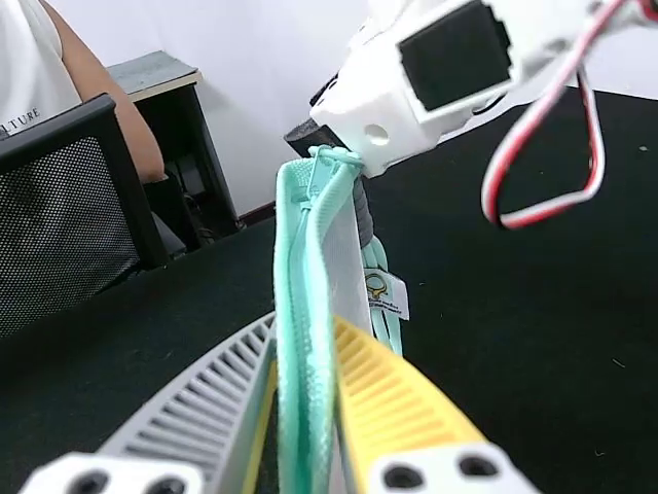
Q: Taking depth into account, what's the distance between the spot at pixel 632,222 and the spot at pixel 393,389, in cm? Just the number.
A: 45
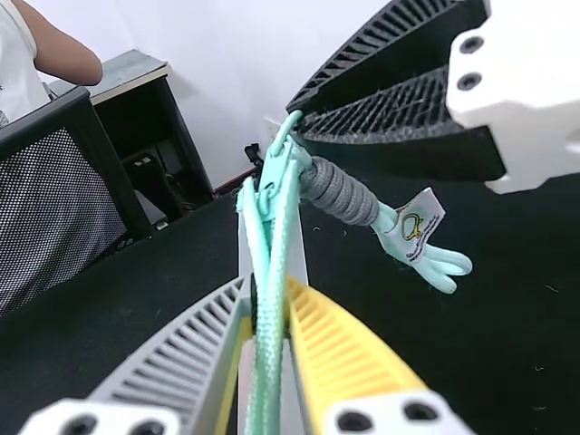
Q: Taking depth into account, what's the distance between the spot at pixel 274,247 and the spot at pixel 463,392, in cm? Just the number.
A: 22
